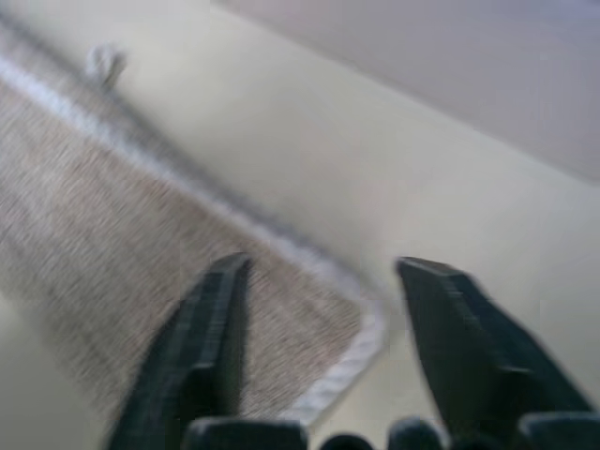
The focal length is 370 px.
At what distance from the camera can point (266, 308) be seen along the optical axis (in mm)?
153

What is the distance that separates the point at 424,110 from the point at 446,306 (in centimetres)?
16.3

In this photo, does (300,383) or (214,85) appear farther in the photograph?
(214,85)

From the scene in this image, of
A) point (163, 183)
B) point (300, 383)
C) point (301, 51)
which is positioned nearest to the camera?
point (300, 383)

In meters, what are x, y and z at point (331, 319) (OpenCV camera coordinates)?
(0.014, 0.038, 0.151)

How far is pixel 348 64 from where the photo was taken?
22.7 centimetres

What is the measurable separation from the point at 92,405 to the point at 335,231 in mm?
122

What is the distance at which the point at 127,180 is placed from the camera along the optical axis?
0.604ft

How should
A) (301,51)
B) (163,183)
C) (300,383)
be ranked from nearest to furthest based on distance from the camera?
(300,383) < (163,183) < (301,51)

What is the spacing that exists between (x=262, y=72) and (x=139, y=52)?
0.08 metres

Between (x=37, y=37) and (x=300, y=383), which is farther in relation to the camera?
(x=37, y=37)

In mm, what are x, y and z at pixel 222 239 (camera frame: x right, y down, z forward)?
(-33, 7, 169)

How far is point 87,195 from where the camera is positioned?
0.18 meters

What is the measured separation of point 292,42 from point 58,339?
206 millimetres

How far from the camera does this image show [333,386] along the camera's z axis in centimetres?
14.2

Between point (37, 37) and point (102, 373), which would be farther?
point (37, 37)

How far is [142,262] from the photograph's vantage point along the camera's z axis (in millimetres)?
166

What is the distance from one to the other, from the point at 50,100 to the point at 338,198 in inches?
6.71

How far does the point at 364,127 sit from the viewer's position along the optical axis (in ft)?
0.67

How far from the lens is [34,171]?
0.19 m

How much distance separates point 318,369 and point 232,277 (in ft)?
0.27

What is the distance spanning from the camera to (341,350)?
14.6cm

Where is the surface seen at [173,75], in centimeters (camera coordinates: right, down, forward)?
(-7.2, -8.8, 21.9)
